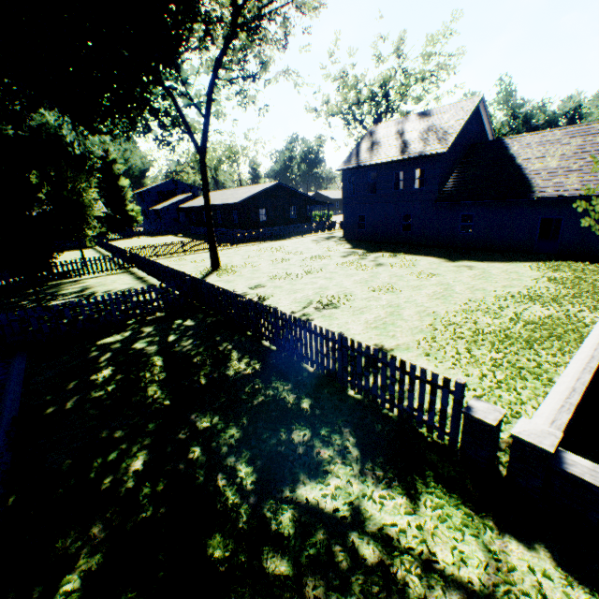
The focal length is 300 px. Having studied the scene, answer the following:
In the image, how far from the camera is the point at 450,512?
156 inches

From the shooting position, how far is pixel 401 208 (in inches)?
1035

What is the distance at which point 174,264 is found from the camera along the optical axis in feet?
77.2

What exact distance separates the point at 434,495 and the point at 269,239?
31829mm

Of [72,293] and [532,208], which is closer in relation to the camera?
[72,293]

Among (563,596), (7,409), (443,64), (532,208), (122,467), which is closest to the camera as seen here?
(563,596)

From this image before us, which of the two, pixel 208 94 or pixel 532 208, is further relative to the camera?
pixel 532 208

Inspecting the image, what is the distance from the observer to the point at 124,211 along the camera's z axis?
50.9 meters

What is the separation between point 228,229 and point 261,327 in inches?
1388

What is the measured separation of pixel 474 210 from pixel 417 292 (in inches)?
518

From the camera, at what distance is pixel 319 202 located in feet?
144

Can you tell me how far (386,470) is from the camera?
461 cm

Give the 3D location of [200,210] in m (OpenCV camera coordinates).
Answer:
(-15.75, -14.26, 47.78)

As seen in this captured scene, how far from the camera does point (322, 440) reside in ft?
17.3

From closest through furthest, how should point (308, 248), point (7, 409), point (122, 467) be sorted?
point (122, 467), point (7, 409), point (308, 248)

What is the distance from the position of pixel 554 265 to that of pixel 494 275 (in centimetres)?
392

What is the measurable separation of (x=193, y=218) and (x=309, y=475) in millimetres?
52657

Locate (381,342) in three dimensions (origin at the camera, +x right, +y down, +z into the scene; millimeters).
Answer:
(2403, 1250, 8789)

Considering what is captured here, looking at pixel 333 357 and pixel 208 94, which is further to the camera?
pixel 208 94

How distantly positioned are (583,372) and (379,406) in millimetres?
3663

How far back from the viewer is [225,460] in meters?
5.02

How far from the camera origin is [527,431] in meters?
3.91

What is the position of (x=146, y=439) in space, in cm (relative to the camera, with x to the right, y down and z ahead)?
(-286, 262, 560)
